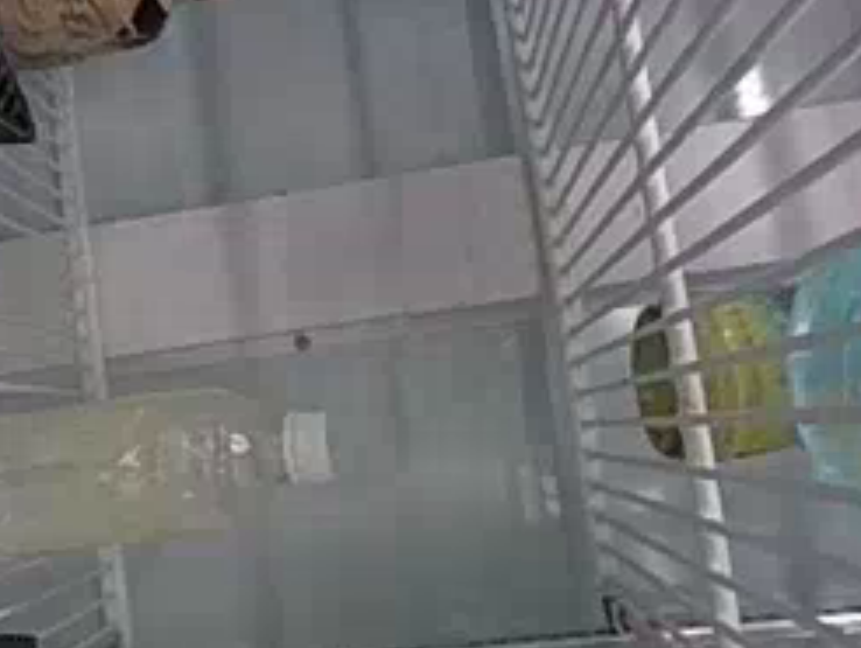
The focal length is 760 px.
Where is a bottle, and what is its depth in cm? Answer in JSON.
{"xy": [138, 467], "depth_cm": 29.9}
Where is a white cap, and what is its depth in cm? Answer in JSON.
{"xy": [302, 432], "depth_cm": 30.2}
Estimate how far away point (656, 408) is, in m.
0.298
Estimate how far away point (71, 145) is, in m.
0.472
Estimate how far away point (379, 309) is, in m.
0.447
